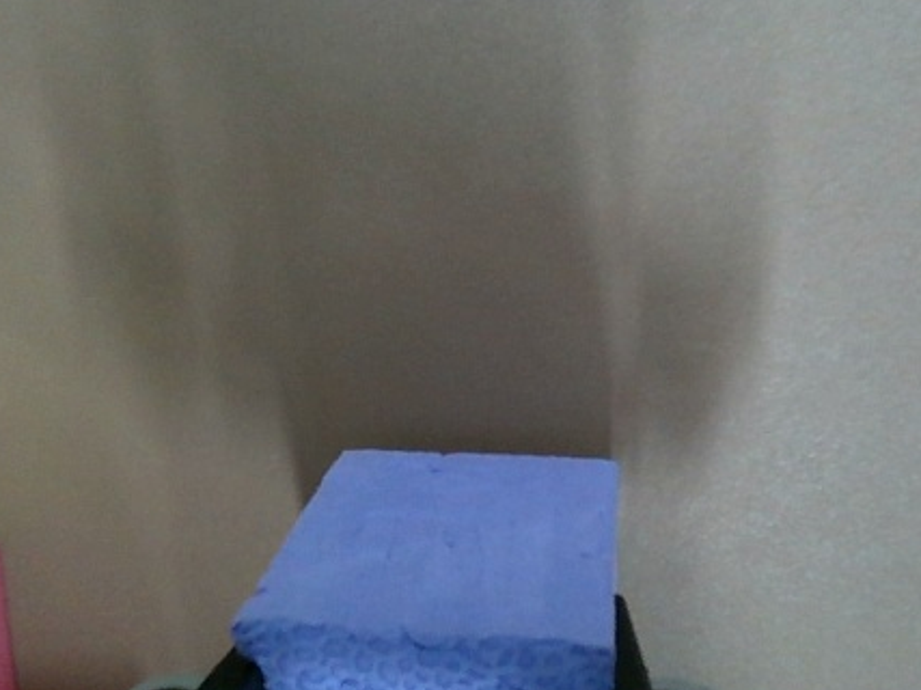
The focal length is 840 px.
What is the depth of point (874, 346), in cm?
16.5
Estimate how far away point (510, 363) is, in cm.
17.6
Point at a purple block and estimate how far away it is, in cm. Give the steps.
Pixel: (430, 619)
Endpoints: (246, 651), (610, 658)
Apparent span = √((610 - 246)² + (658 - 651)²) = 364 px
Real span ≈ 5.5 cm
Depth = focal length · real span / apparent span = 840 · 5.5 / 364 = 12.7 cm
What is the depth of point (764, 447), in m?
0.173
